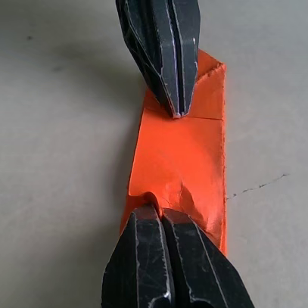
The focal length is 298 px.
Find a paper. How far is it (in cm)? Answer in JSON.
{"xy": [179, 162], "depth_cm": 11.9}
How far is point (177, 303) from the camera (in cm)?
6.3
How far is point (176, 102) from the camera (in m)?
0.13
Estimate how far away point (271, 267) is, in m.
0.10
